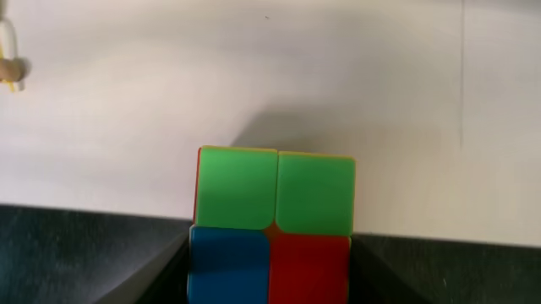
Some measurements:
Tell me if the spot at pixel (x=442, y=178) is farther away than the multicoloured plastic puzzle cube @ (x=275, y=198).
yep

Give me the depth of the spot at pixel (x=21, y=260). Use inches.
8.3 inches

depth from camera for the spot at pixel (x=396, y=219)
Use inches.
5.9 inches

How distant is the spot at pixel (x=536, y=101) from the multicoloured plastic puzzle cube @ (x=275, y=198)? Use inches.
7.1 inches

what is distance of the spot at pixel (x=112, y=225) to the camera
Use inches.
8.6 inches

